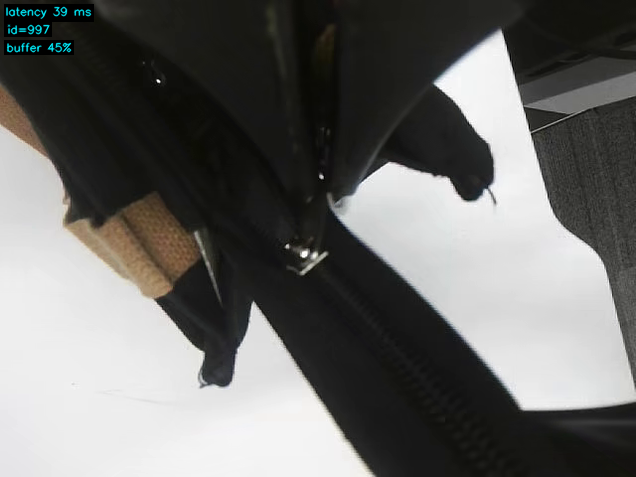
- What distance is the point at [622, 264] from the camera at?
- It's 118.6 cm away.
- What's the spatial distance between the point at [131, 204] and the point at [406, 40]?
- Straight line: 11.8 cm.
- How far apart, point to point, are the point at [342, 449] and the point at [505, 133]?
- My estimate is 26.3 cm.
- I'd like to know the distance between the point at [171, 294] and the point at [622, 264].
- Approximately 129.4 cm.
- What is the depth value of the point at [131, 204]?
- I'd say 15.6 cm.
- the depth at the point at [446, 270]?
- That's 35.7 cm.
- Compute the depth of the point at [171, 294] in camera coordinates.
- About 16.0 cm from the camera.
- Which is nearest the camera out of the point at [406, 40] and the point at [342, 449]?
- Closer: the point at [406, 40]
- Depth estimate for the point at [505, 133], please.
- It's about 33.1 cm away.
